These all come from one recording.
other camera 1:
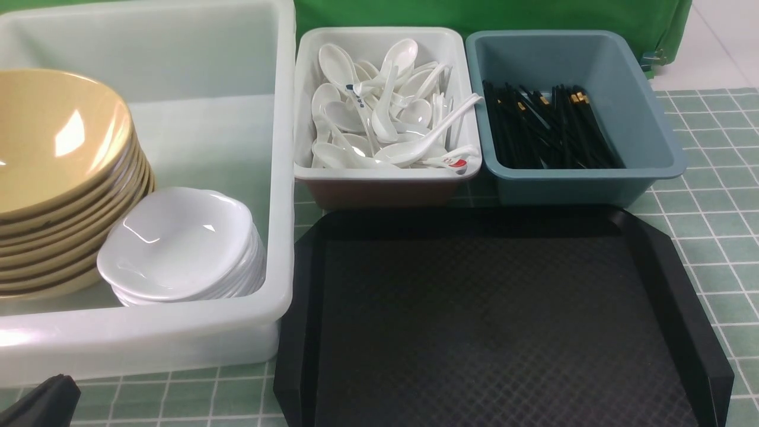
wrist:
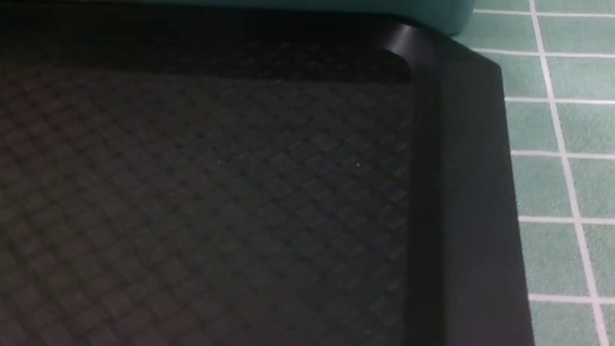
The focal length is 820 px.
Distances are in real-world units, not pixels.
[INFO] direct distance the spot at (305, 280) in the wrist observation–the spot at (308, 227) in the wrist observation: 26 mm.
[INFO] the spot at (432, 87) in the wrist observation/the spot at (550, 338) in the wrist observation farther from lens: The spot at (432, 87) in the wrist observation.
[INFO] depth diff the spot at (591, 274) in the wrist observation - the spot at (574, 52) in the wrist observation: -116 mm.
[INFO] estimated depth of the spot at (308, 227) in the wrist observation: 311 mm.
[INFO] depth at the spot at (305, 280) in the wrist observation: 292 mm.
